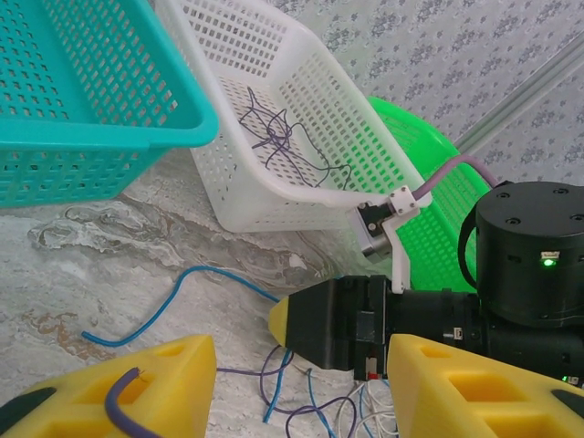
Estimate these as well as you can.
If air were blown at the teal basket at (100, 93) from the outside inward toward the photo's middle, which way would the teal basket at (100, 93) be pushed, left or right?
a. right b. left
a. right

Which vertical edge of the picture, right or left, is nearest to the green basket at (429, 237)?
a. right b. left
a. right

